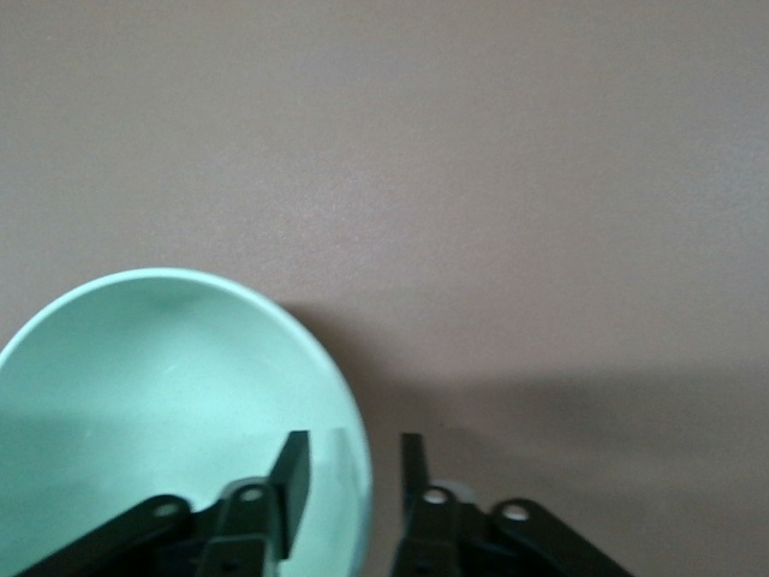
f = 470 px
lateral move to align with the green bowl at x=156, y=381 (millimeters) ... left 84
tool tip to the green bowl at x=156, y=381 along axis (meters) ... 0.030
